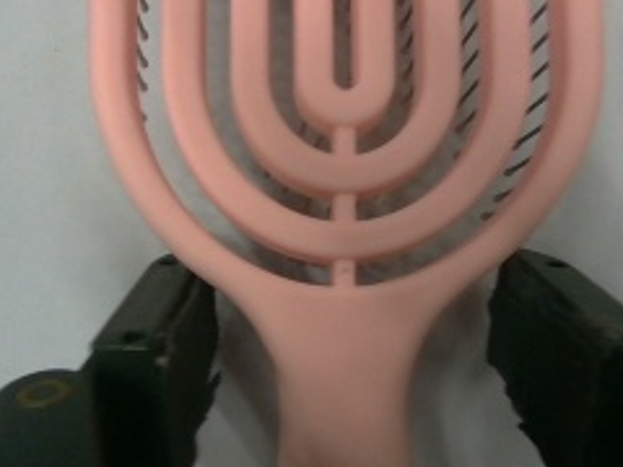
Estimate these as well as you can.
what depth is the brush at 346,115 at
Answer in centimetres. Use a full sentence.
The distance from the camera to the brush at 346,115 is 7.7cm.

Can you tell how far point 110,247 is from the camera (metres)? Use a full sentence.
Point 110,247 sits 0.110m from the camera.

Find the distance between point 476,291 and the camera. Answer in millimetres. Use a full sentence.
The distance between the lens and point 476,291 is 110mm.

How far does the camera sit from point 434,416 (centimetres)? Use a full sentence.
The depth of point 434,416 is 10.6cm.

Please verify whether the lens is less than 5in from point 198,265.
yes

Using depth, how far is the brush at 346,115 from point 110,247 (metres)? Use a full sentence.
Point 110,247 lies at a distance from the brush at 346,115 of about 0.059m.

